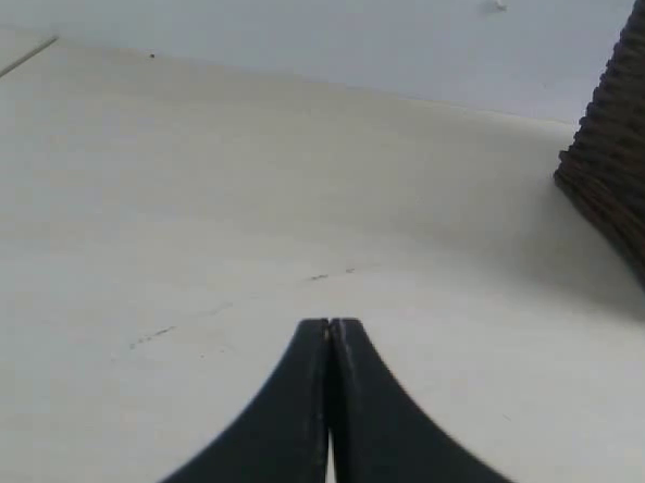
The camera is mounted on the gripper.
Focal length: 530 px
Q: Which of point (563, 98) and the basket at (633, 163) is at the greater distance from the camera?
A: Point (563, 98).
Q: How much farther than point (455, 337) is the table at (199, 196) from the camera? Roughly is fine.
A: 8 centimeters.
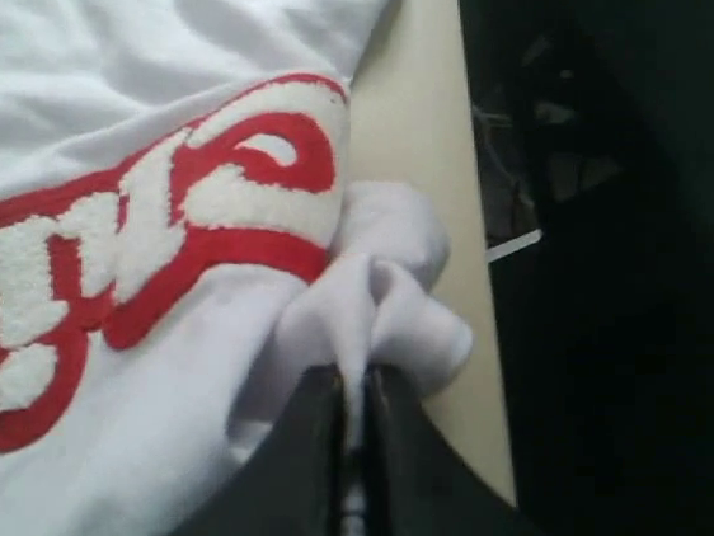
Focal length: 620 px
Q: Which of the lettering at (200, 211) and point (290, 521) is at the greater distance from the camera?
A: The lettering at (200, 211).
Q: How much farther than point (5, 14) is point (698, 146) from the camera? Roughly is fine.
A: 13 centimeters.
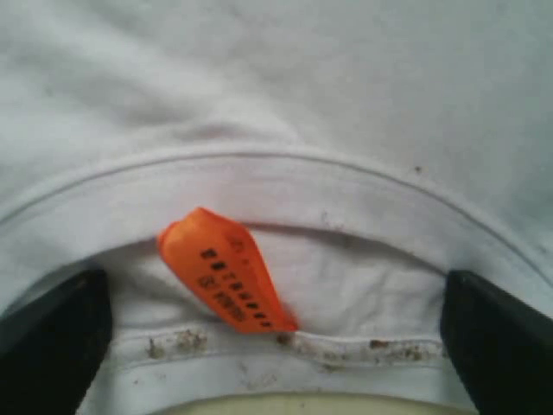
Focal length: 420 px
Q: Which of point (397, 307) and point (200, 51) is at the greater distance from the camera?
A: Point (397, 307).
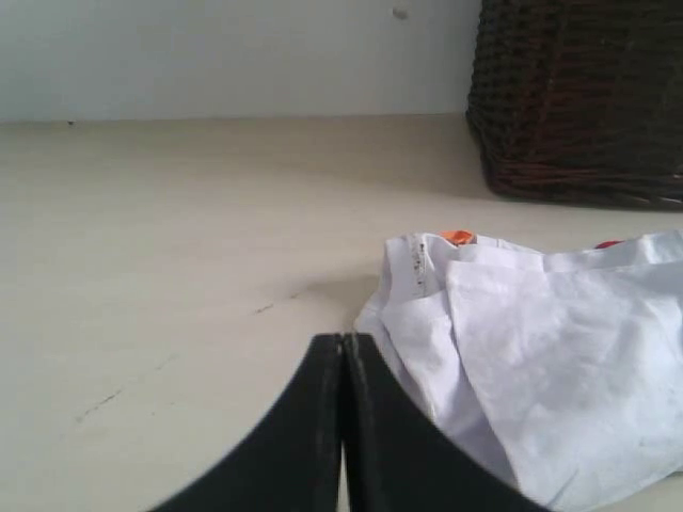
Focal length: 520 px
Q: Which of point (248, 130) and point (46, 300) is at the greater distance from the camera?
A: Point (248, 130).
